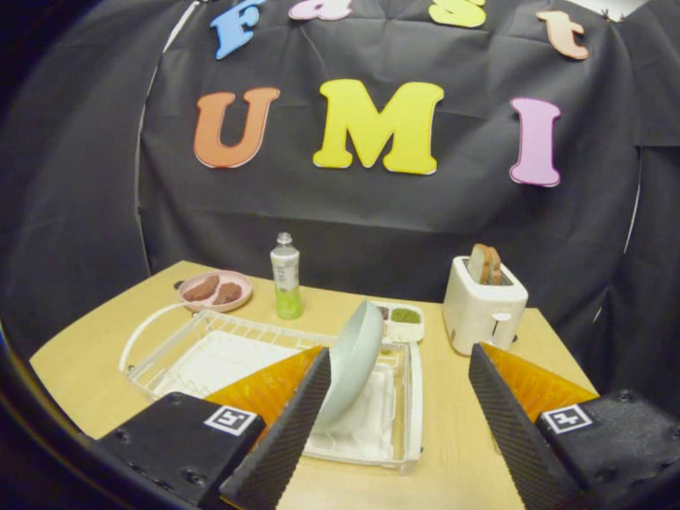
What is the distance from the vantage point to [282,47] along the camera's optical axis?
0.652 m

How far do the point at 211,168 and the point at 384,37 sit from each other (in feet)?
2.347

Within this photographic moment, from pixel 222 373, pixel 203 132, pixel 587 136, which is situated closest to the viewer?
pixel 222 373

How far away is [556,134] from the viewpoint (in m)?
0.575

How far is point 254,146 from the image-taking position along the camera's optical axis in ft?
2.550

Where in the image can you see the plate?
(353, 357)

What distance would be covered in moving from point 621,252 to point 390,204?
856 millimetres

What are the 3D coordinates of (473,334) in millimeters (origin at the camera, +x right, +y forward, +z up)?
(243, 472, -178)

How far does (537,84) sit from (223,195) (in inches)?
41.89

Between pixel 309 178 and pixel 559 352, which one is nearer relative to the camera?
pixel 559 352

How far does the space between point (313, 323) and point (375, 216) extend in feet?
1.217

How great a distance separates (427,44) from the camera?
572mm

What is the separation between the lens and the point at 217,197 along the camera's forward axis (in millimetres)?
852

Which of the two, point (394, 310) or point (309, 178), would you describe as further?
point (309, 178)

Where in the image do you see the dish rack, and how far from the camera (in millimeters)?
[184, 357], 450 millimeters

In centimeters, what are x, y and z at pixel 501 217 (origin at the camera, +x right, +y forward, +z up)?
(45.5, 70.5, 12.2)

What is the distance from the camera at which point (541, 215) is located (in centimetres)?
67.2

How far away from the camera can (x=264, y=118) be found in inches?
29.29

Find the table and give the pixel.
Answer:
[96,374]

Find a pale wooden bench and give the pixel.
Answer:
(447,479)

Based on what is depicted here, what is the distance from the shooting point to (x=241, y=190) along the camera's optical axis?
830mm

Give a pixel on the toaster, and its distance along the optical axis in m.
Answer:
(481, 307), 0.450 m
